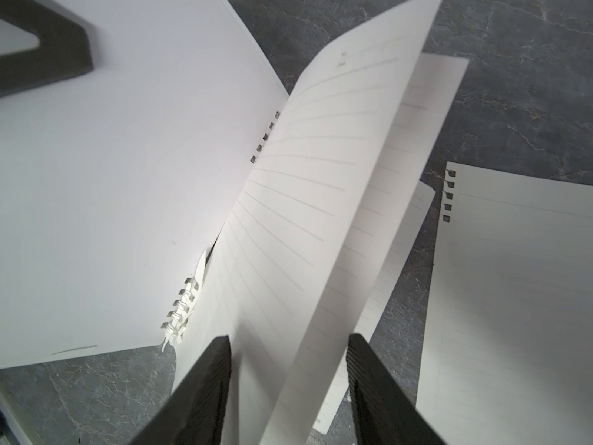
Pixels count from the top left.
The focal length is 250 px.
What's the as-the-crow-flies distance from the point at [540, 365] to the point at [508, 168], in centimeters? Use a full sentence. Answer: The direct distance between the point at [540, 365] and the point at [508, 168] works out to 15.0 cm.
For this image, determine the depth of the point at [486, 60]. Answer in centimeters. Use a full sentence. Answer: The camera sees the point at [486, 60] at a depth of 24.1 cm.
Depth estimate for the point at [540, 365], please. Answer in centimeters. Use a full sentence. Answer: Seen from the camera, the point at [540, 365] lies at a depth of 20.4 cm.
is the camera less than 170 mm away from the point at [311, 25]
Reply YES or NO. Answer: NO
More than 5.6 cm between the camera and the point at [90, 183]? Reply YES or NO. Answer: YES
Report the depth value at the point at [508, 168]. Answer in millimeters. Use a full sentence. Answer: Measured from the camera, the point at [508, 168] is 227 mm away.
